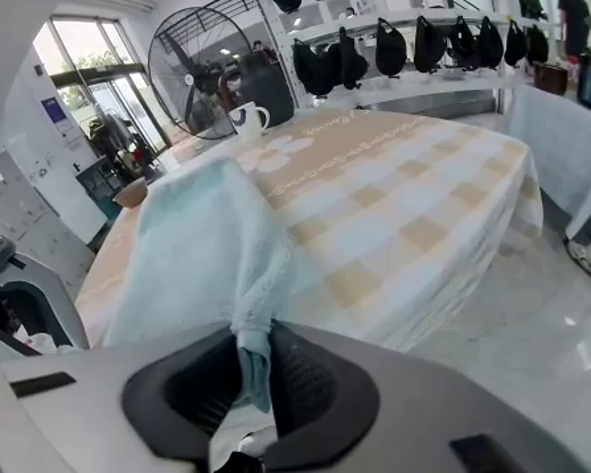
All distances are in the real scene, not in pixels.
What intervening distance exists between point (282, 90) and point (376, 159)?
16.41 inches

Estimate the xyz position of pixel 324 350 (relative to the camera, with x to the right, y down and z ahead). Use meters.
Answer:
(0.013, 0.048, 0.080)

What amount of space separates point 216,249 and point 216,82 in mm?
1201

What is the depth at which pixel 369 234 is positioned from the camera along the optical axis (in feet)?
0.573

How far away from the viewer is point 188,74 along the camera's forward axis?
0.794m

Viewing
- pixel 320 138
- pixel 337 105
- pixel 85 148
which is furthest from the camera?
pixel 85 148

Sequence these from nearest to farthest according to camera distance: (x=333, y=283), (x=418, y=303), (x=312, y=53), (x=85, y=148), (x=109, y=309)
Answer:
(x=418, y=303)
(x=333, y=283)
(x=109, y=309)
(x=312, y=53)
(x=85, y=148)

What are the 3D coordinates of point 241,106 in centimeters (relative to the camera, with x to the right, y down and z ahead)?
(-13.9, -36.0, 46.9)

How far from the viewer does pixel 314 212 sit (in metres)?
0.216

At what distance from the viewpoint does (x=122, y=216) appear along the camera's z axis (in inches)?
17.42

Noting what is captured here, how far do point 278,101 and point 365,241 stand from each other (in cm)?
52.2

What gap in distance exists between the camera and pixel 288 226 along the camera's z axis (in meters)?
0.210

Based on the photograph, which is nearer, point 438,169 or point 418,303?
point 418,303

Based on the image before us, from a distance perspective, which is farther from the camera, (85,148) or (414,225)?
(85,148)

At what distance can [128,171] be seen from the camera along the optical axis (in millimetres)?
2672

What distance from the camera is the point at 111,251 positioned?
11.88 inches

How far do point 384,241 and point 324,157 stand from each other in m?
0.188

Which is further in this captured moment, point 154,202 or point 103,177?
point 103,177

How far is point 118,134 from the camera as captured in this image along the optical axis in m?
2.400

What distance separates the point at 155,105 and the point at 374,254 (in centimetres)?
665.6

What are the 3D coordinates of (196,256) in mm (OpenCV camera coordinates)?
(-100, 22, 187)

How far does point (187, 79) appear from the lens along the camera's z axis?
80.9 cm

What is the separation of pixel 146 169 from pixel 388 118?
4253 millimetres
